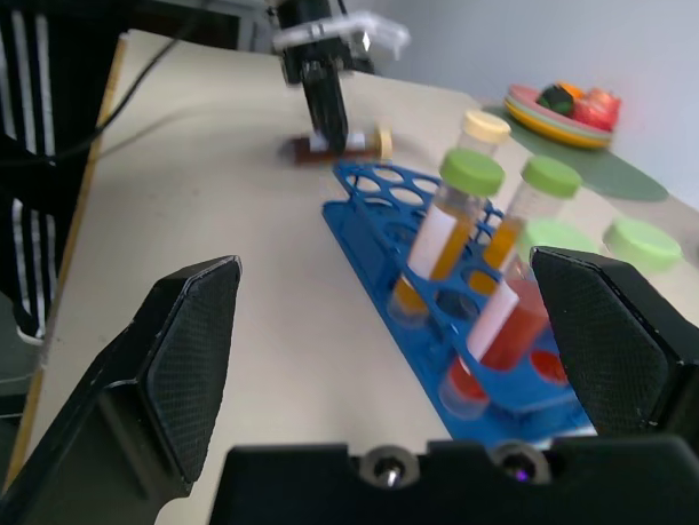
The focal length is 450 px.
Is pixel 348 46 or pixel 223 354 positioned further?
pixel 348 46

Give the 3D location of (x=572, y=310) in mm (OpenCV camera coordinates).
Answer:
(43, 9, 87)

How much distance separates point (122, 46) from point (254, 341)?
1.866ft

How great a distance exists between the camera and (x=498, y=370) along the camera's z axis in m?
0.218

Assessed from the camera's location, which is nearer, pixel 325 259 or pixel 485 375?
pixel 485 375

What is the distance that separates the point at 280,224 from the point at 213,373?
11.27 inches

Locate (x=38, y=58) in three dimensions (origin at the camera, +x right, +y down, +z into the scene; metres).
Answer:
(-0.478, -0.313, 0.687)

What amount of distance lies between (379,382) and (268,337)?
2.78 inches

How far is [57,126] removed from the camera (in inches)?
29.25

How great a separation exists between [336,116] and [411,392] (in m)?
0.249

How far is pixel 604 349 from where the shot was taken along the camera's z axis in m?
0.076

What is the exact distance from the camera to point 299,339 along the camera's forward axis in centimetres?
27.6

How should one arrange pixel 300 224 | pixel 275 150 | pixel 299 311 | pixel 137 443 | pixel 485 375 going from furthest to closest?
pixel 275 150, pixel 300 224, pixel 299 311, pixel 485 375, pixel 137 443

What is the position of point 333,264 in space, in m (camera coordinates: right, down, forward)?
(-0.012, 0.002, 0.341)

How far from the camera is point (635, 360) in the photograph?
0.221 feet

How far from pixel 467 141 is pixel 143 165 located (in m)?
0.266

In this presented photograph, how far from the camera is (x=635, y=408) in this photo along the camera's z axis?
0.222 feet

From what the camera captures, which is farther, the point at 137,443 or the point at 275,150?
the point at 275,150

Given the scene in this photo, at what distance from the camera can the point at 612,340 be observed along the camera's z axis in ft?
0.240

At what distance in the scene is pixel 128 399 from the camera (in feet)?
0.198

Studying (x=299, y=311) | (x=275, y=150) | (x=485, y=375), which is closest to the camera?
(x=485, y=375)

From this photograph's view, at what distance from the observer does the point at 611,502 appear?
4.2 centimetres

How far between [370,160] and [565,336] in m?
0.373
